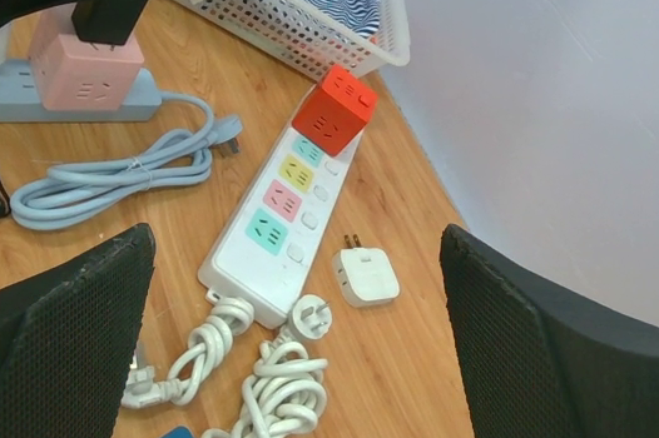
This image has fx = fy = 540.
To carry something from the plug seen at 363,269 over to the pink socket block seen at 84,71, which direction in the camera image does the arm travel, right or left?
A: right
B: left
B
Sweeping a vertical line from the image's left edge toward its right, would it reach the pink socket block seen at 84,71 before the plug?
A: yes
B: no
A
